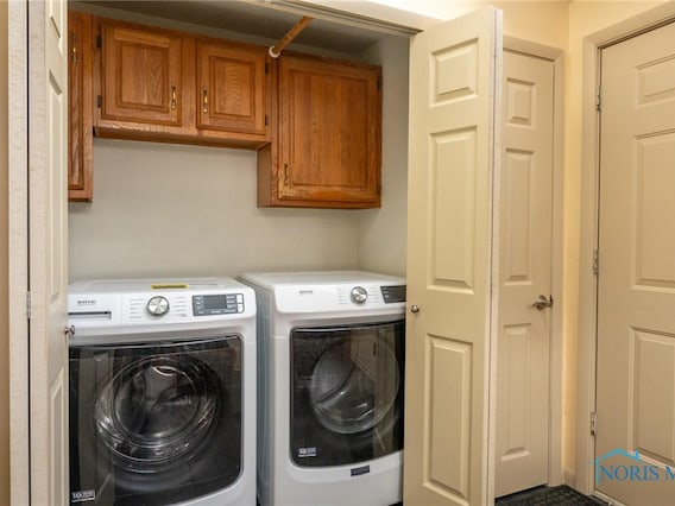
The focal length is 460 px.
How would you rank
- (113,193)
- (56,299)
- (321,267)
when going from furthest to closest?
(321,267) → (113,193) → (56,299)

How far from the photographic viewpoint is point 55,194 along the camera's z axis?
49.0 inches

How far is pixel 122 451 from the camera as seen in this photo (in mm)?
1649

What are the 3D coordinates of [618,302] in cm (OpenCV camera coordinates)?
(126, 22, 208)

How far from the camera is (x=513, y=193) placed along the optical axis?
2.16 m

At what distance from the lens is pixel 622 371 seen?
2.06 m

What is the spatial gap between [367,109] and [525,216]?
1.01 meters

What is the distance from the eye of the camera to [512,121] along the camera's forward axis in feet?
7.03

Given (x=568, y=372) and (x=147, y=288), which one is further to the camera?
(x=568, y=372)

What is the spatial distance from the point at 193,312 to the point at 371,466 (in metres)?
1.01

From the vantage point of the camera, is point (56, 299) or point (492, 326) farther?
point (492, 326)

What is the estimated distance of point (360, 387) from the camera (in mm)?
2003

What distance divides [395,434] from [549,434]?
0.80 m

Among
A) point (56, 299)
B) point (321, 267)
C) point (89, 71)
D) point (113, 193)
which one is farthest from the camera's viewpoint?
point (321, 267)

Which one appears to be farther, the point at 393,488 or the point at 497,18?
the point at 393,488

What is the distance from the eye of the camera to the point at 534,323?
222 centimetres

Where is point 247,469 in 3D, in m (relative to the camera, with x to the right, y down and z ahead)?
(-0.35, 0.85, 1.82)

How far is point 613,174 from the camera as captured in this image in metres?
2.09

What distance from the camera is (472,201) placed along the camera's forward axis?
174cm

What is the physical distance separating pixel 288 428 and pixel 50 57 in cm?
146

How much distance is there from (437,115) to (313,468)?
1518 mm

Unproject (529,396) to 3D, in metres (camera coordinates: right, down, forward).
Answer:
(0.92, 0.69, 2.22)

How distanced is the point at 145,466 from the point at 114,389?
0.31 metres
